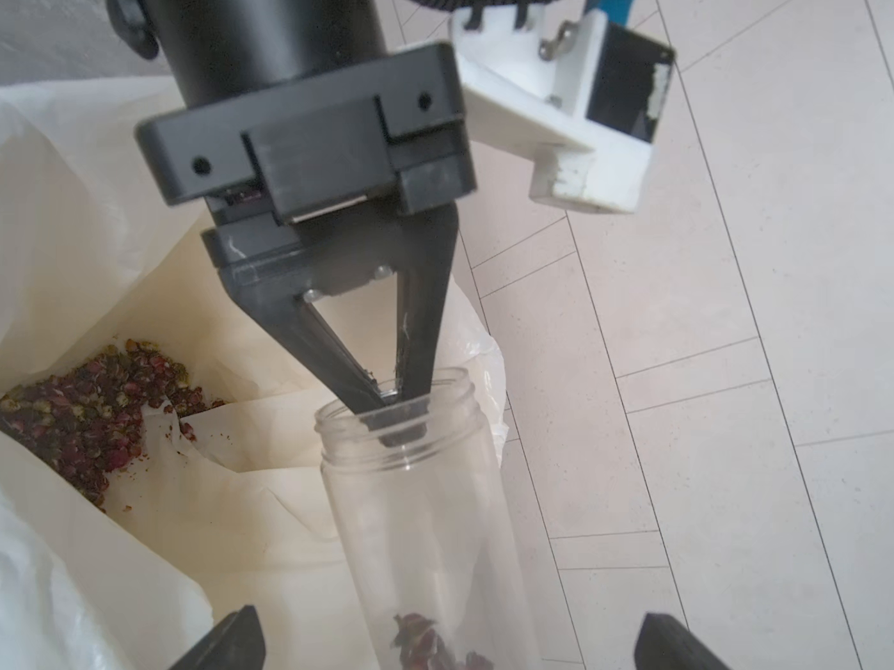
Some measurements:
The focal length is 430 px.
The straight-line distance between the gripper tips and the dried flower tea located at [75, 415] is 38.9 centimetres.
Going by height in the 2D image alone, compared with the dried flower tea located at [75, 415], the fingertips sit lower.
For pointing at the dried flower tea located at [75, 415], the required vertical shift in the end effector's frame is down.
